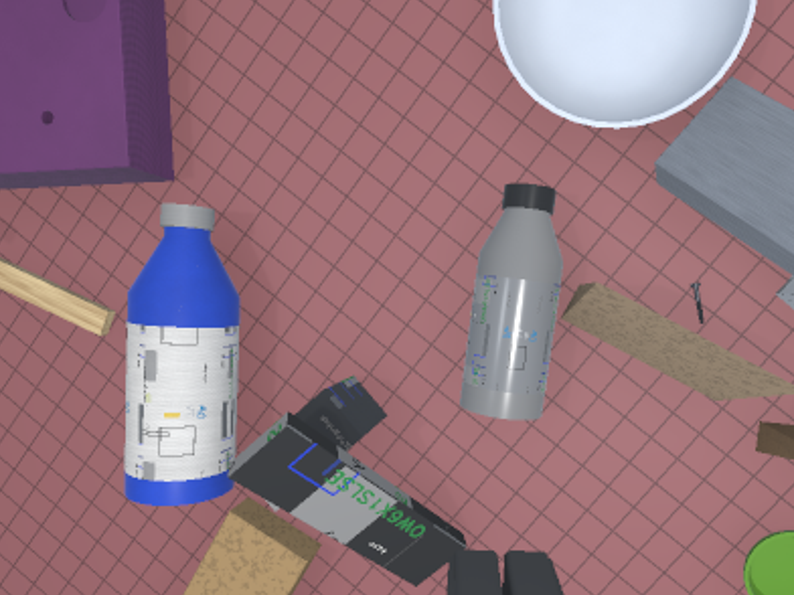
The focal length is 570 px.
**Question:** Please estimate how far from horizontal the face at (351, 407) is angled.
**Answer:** about 89°

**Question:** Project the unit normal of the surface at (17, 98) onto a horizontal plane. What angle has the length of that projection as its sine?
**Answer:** about 0°

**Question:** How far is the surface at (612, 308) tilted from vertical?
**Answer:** about 15°

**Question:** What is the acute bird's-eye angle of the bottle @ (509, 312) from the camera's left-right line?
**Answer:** about 83°

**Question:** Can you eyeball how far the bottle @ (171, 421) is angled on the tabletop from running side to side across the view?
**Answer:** about 87°

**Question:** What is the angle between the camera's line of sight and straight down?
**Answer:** about 13°

